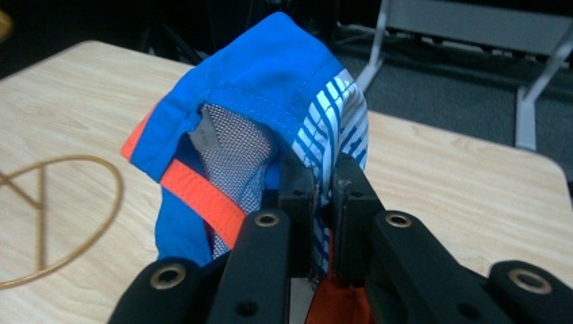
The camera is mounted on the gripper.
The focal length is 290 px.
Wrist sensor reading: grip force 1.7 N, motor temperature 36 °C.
Out of pixel (197, 118) and pixel (58, 91), which is closer in?
Answer: pixel (197, 118)
Depth of the cap near (270, 74) from the viewer?
Answer: 9.6 centimeters
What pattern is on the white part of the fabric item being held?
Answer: Blue stripes
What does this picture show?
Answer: A black gripper is holding a blue fabric item with orange trim and a mesh panel above a light wooden table.
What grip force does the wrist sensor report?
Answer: 1.7 N
